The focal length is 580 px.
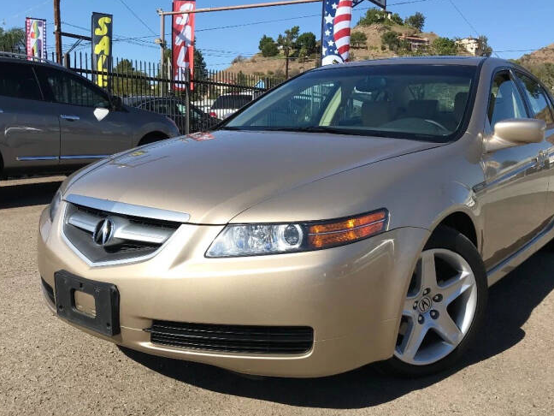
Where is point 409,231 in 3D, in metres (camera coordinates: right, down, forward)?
(0.53, 0.09, 2.32)

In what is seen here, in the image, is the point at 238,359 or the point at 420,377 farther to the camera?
the point at 420,377

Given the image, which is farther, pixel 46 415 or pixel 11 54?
pixel 11 54

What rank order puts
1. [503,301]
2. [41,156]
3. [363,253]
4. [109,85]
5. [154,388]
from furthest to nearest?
[109,85], [41,156], [503,301], [154,388], [363,253]

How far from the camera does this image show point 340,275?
210cm

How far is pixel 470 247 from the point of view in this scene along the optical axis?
269cm

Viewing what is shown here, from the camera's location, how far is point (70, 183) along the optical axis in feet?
9.40

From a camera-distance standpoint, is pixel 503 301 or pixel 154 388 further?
pixel 503 301

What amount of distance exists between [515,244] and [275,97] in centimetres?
183

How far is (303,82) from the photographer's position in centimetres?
406

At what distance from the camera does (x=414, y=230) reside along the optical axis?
2.34 metres

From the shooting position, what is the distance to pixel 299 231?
212 centimetres

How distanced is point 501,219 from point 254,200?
161cm

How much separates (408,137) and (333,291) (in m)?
1.22

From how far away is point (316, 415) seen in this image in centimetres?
235

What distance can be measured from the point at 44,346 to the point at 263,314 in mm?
1491

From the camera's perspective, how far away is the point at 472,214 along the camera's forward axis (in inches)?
110

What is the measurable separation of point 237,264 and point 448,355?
3.90 feet

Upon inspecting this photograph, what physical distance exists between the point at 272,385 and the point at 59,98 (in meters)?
5.84

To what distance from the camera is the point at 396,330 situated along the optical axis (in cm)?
231

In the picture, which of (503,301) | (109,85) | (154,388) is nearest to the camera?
(154,388)

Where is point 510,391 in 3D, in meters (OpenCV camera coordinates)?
(1.04, 0.81, 2.54)

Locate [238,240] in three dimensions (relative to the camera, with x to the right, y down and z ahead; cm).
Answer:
(-14, 12, 214)
